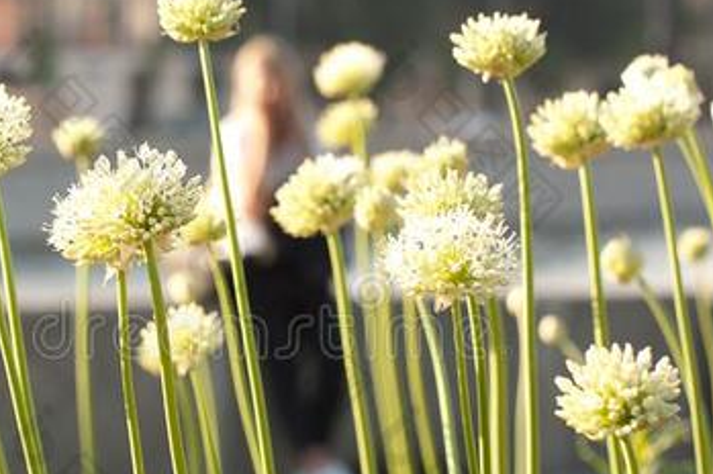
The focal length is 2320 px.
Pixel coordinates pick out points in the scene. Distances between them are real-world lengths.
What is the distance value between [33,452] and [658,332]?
242 inches

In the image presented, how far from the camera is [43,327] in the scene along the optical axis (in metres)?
7.06

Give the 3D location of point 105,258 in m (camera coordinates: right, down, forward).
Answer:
(-0.20, 0.02, 1.85)

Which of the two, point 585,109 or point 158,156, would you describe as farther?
point 585,109

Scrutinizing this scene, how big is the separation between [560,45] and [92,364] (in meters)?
63.8

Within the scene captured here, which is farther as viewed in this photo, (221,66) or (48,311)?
(221,66)

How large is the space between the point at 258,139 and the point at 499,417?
16.2 ft

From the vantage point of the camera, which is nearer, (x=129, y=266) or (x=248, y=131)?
(x=129, y=266)

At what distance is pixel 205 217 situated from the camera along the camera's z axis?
2.78 metres

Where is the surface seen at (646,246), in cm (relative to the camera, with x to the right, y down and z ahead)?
(330, 11, 2649)

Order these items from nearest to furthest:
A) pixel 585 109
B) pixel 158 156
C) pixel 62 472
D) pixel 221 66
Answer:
pixel 158 156 → pixel 585 109 → pixel 62 472 → pixel 221 66

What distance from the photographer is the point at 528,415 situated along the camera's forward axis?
82.8 inches

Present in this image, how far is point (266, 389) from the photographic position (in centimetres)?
797

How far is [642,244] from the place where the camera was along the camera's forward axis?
88.2 feet

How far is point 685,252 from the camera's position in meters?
3.69

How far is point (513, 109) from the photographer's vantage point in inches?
81.4

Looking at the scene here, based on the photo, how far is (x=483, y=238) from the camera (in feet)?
6.20

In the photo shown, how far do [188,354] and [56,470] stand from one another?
15.3 feet

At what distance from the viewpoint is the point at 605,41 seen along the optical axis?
6913cm

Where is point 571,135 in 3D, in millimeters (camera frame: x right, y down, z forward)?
(208, -98, 2257)

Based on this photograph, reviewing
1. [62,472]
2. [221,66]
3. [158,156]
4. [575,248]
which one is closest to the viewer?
[158,156]

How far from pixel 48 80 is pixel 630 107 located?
51140mm

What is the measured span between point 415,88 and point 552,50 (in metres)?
57.1
